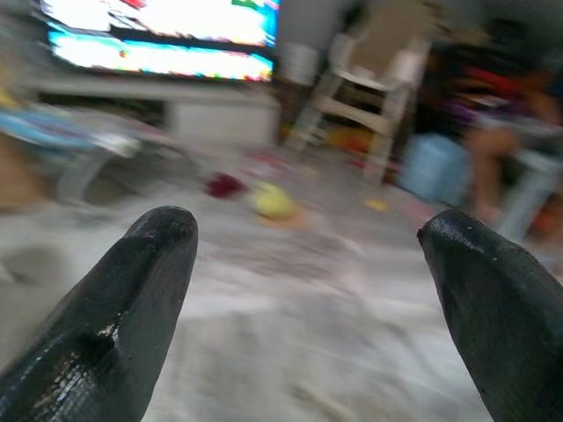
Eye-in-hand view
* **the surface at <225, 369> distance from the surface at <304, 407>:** 8.6 inches.
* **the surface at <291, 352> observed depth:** 38.3 inches.
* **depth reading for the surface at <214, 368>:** 36.0 inches.
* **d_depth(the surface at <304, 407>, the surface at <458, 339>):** 30.7 inches.
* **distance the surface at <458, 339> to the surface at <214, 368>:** 37.0 inches.
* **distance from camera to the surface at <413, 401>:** 35.7 inches.
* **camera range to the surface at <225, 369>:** 36.0 inches.
